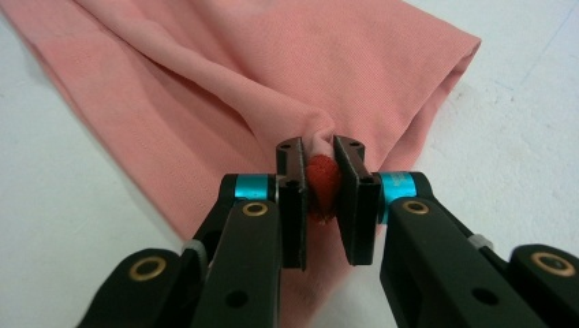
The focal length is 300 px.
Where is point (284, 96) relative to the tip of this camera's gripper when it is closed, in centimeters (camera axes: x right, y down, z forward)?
(-1.1, -3.6, 1.9)

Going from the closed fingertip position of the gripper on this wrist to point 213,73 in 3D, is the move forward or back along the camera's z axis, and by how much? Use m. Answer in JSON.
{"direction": "forward", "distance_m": 0.024}

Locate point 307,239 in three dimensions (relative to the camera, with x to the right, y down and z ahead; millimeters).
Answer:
(6, 25, 97)

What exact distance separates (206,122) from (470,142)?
12.8 centimetres

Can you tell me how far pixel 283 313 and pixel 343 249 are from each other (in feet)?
0.097

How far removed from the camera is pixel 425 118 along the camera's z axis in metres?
0.146

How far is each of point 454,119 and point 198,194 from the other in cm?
13.1

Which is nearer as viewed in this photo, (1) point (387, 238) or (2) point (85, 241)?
(1) point (387, 238)

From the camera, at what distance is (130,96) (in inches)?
5.79

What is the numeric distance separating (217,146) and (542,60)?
20.6 cm

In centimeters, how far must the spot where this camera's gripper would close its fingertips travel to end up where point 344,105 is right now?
4.2

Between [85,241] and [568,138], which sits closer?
[85,241]

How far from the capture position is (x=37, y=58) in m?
0.161

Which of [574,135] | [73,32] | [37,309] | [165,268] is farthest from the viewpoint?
[73,32]

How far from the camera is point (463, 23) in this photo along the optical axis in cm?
20.4

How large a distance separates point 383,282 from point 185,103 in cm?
11.9

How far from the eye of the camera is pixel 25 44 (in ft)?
0.552

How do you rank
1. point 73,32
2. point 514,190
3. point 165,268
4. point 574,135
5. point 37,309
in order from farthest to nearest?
point 73,32, point 574,135, point 514,190, point 37,309, point 165,268

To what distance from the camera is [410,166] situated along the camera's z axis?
0.411ft

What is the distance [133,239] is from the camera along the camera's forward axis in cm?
11.0

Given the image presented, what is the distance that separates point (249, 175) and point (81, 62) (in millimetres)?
136

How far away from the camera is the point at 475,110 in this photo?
0.157 metres

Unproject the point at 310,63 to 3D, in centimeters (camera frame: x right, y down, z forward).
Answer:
(1.1, -4.9, 14.7)

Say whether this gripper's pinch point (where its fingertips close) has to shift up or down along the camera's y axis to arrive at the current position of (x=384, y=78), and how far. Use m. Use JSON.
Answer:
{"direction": "up", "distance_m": 0.047}

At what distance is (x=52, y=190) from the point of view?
119 millimetres

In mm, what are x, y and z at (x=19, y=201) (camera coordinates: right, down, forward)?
(-106, 15, 116)

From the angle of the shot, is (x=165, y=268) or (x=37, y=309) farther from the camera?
(x=37, y=309)
